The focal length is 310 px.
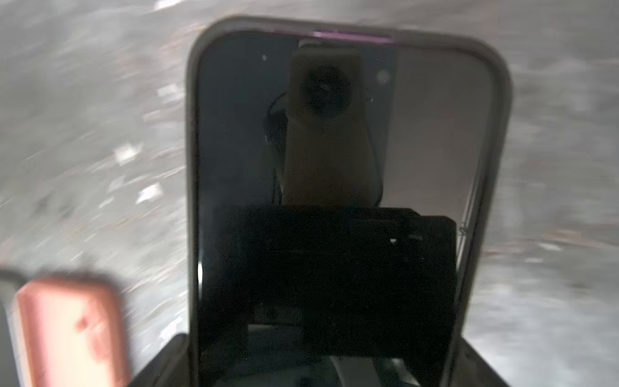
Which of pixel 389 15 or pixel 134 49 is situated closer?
pixel 389 15

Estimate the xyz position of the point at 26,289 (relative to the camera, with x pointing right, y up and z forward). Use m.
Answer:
(-0.177, -0.055, 0.204)

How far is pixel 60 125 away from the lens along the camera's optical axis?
0.180 metres

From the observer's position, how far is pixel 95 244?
0.186 m

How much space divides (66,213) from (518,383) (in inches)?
9.62

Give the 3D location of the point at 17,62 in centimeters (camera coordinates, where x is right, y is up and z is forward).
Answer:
(-17.1, 7.2, 18.3)

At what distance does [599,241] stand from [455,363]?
75 millimetres

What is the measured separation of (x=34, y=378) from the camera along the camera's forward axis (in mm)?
216

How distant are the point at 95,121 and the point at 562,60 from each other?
21.7cm

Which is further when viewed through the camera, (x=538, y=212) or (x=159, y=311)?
(x=159, y=311)

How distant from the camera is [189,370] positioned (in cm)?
9.1

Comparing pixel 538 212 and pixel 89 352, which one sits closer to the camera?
pixel 538 212

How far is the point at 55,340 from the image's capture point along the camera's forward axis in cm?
21.0

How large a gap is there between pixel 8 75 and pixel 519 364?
0.300 meters

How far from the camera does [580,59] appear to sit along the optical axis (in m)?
0.100

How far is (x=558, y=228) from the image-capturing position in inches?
4.40

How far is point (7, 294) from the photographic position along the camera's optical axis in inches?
8.56
